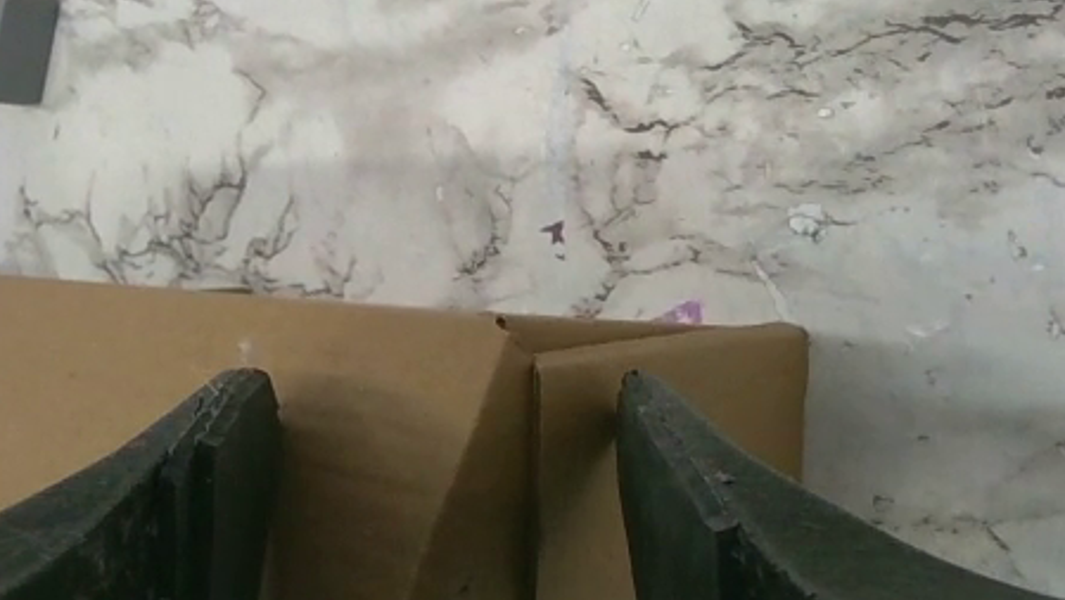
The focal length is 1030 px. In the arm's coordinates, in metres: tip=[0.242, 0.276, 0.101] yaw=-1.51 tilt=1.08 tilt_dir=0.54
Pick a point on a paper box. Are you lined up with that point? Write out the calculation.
Paper box: at (444, 546)
Spot straight below the gripper: (447, 397)
Error right in the picture ≈ 0.014 m
Error up in the picture ≈ -0.016 m
Picture right, in the arm's axes = (cos(yaw), sin(yaw)) = (cos(-1.51), sin(-1.51)) = (0.061, -0.998)
Picture up, in the arm's axes = (-sin(yaw), cos(yaw)) = (0.998, 0.061)
Move = error right · picture right + error up · picture up = 0.014 · (0.061, -0.998) + (-0.016) · (0.998, 0.061) = (-0.015, -0.015) m
Goal = tip + move = (0.242, 0.276) + (-0.015, -0.015) = (0.227, 0.261) m
Length of the move = √((-0.015)² + (-0.015)²) = 0.021 m
Lined up (within 0.02 m)? 0.021 ≥ 0.02, so no
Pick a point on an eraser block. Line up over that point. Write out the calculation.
Eraser block: at (5, 13)
Spot straight below the gripper: (447, 397)
Error right in the picture ≈ -0.278 m
Error up in the picture ≈ 0.120 m
Picture right, in the arm's axes = (cos(yaw), sin(yaw)) = (cos(-1.51), sin(-1.51)) = (0.061, -0.998)
Picture up, in the arm's axes = (-sin(yaw), cos(yaw)) = (0.998, 0.061)
Move = error right · picture right + error up · picture up = -0.278 · (0.061, -0.998) + 0.120 · (0.998, 0.061) = (0.103, 0.285) m
Goal = tip + move = (0.242, 0.276) + (0.103, 0.285) = (0.345, 0.561) m
Length of the move = √(0.103² + 0.285²) = 0.303 m
Lined up before moving (within 0.02 m)? 0.303 ≥ 0.02, so no
